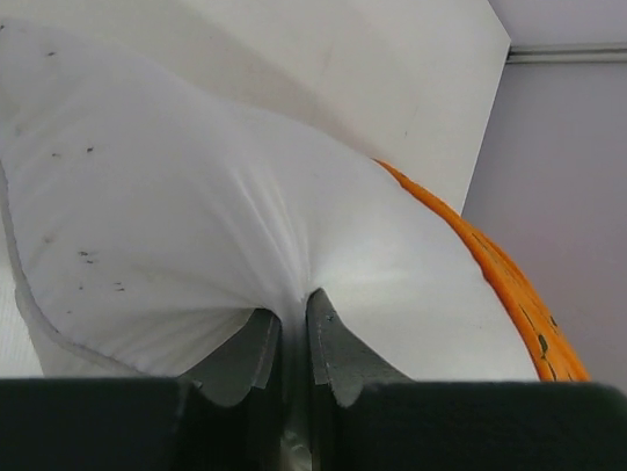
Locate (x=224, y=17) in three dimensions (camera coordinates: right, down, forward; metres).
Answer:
(-0.083, -0.203, 0.422)

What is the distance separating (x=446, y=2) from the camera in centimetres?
71.7

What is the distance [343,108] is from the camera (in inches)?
22.75

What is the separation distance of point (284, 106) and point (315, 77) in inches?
2.41

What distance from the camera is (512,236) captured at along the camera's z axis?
948 millimetres

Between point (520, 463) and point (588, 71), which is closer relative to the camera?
point (520, 463)

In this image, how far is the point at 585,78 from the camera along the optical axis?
0.919 metres

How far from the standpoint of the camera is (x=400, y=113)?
0.680 meters

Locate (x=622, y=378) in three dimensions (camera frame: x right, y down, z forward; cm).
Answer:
(53.8, 24.9, 79.4)

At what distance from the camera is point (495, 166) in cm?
99.2

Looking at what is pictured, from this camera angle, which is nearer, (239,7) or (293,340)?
(293,340)

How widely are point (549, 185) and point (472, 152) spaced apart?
0.565 feet

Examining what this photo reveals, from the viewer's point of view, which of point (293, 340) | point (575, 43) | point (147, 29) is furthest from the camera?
point (575, 43)

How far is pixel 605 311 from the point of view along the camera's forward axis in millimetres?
829

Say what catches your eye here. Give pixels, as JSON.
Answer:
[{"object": "pillow", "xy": [158, 188]}]

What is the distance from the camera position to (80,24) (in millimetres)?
330

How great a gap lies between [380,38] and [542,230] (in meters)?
0.543

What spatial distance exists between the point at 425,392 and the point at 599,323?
37.80 inches
